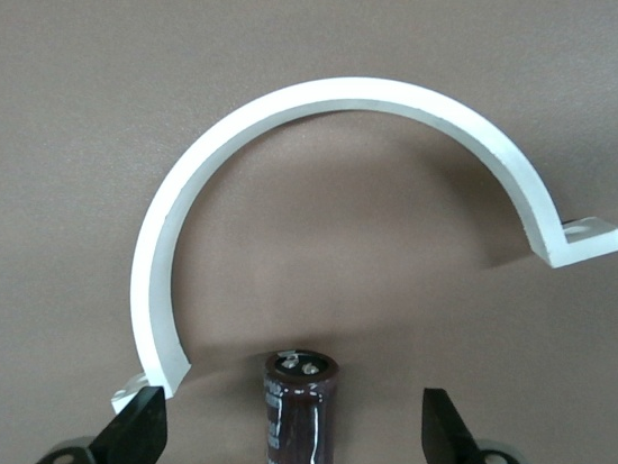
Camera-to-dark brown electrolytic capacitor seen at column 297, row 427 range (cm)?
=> 16.0 cm
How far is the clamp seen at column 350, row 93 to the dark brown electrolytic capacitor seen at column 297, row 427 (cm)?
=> 12.1 cm
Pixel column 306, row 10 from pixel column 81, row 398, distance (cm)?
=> 18.9 cm
